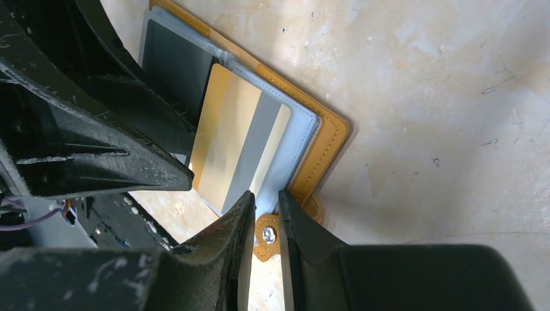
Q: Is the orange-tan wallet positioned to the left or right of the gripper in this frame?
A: Relative to my fingers, the orange-tan wallet is on my right.
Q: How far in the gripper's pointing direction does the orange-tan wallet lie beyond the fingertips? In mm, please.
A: Projected onto the approach axis, the distance from the fingertips to the orange-tan wallet comes to 9mm.
